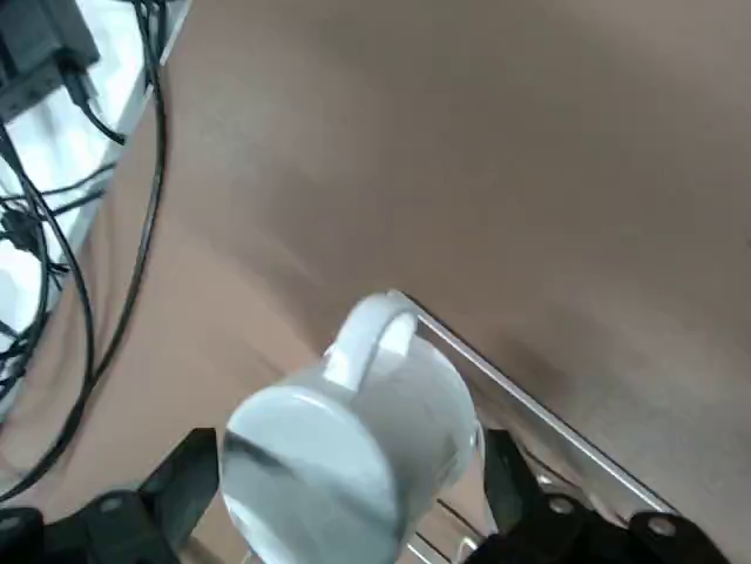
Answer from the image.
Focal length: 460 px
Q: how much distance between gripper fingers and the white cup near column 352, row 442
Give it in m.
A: 0.019m
